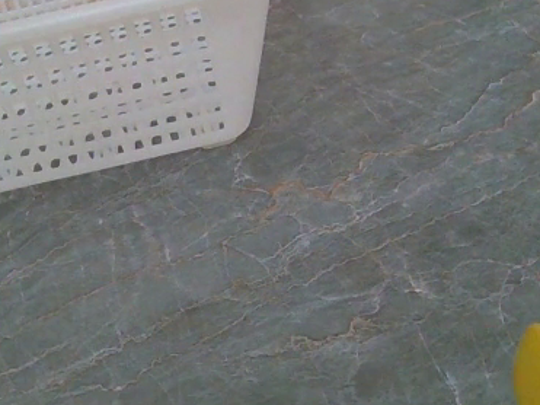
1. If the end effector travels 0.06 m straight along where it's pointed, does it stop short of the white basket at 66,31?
yep
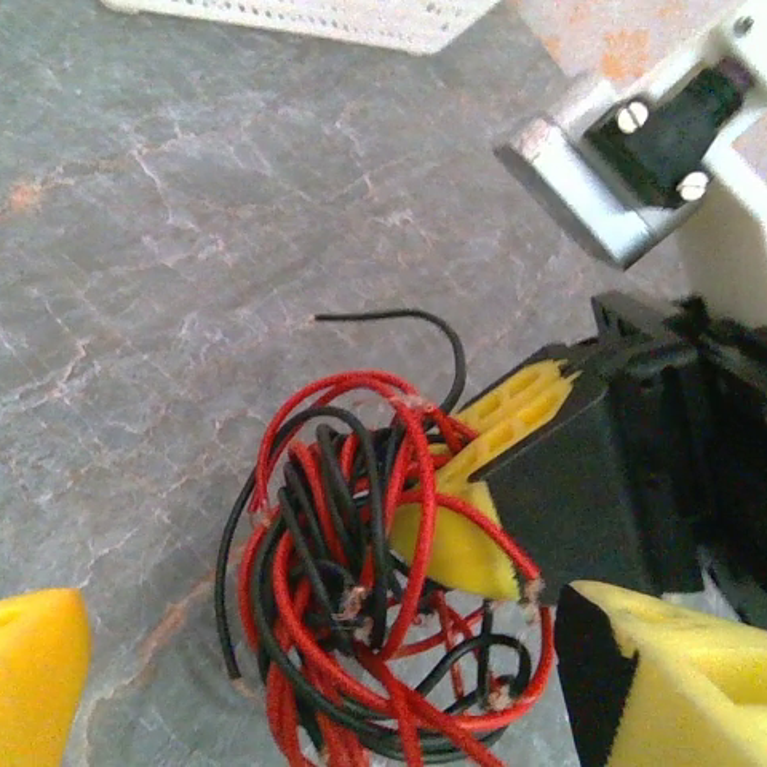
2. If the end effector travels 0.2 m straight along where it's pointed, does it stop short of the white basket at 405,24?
yep
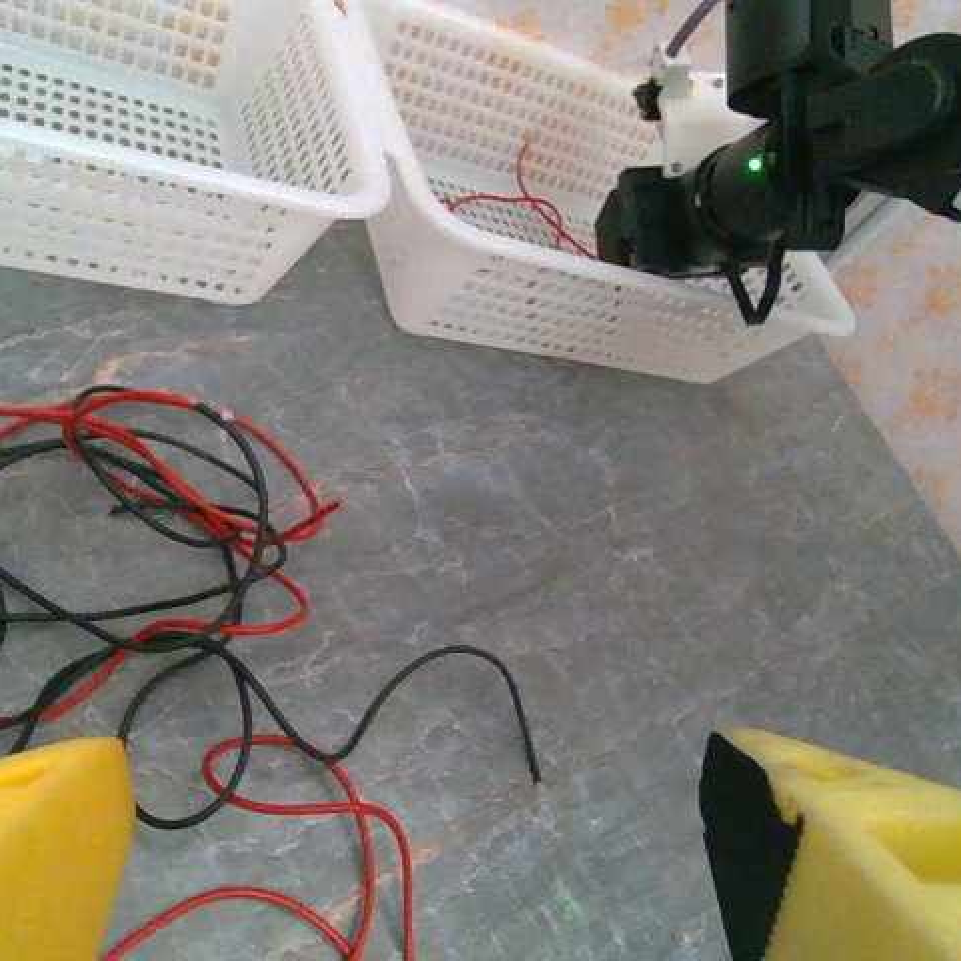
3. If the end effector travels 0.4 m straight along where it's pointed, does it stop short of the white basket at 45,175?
nope
